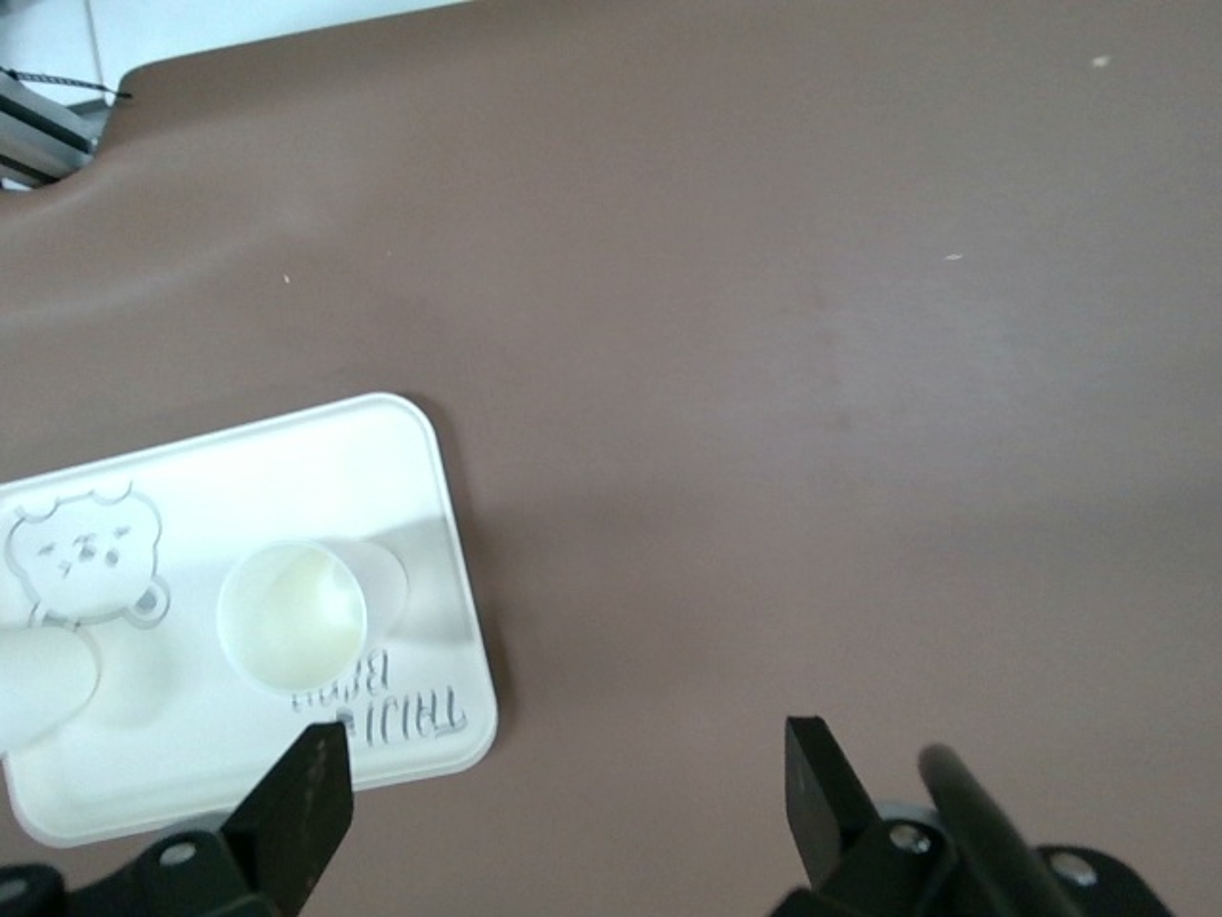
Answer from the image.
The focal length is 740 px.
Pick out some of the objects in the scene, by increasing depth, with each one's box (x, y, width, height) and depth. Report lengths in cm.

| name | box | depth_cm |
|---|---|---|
| white plastic cup | [0, 627, 99, 130] | 42.4 |
| white plastic cup | [218, 541, 189, 152] | 42.7 |
| white tray | [0, 394, 496, 452] | 45.0 |

